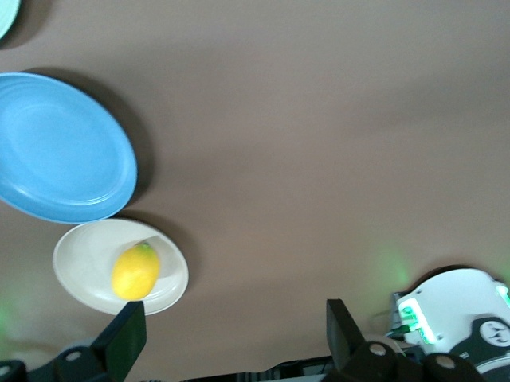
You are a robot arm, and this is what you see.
If the robot turns its camera a little to the left, does the lemon at x=135, y=272 move toward the middle of the view? Yes.
Moving the lemon at x=135, y=272 away from the photo's centre by pulling: which side is the puller on, right or left? Left.
